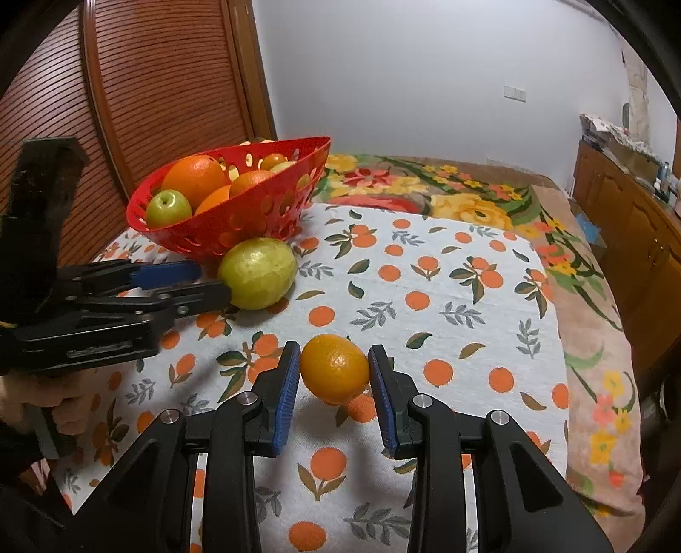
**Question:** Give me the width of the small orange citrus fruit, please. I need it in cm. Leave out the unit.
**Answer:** 3.5

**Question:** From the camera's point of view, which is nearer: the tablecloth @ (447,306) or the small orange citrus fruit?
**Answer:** small orange citrus fruit

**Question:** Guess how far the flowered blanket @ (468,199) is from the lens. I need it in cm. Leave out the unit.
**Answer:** 87.6

